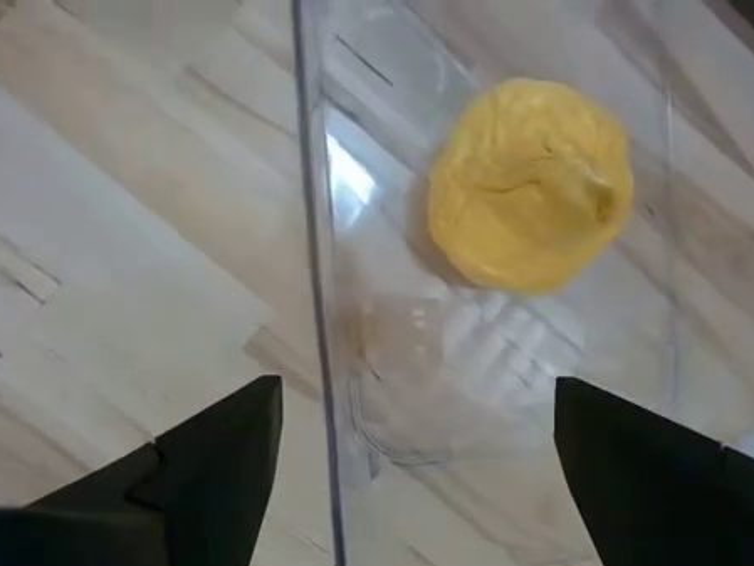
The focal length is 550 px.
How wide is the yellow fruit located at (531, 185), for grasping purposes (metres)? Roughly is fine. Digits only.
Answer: 0.06
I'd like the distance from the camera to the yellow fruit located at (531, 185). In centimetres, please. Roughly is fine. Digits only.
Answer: 17
